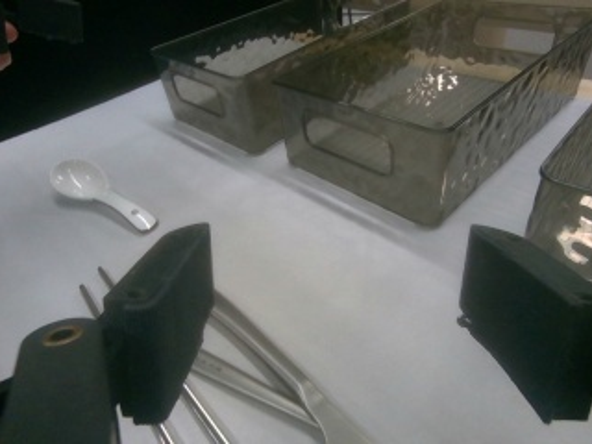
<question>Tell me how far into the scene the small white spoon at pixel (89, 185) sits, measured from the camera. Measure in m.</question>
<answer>The depth is 0.357m.</answer>
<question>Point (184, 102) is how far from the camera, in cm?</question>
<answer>41.7cm.</answer>
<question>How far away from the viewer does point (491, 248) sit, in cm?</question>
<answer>Looks like 8.2cm.</answer>
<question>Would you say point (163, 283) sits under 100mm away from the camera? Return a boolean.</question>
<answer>true</answer>
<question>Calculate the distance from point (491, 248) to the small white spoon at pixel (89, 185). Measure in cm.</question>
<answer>~35.6cm</answer>
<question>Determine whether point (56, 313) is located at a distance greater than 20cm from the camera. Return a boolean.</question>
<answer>true</answer>
